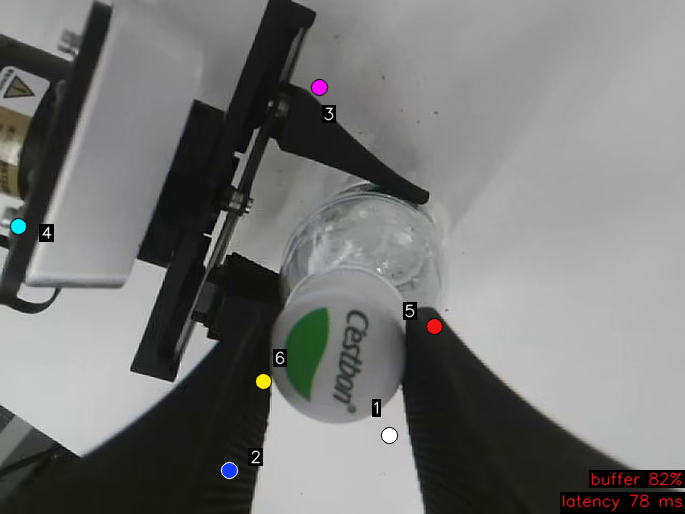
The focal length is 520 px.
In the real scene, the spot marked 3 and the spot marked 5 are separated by 0.198 m, point to point.
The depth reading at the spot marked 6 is 0.105 m.
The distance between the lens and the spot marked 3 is 0.275 m.
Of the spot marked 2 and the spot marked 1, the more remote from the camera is the spot marked 1.
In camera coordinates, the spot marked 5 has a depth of 0.105 m.
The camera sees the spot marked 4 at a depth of 0.124 m.
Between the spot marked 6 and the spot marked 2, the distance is 0.027 m.
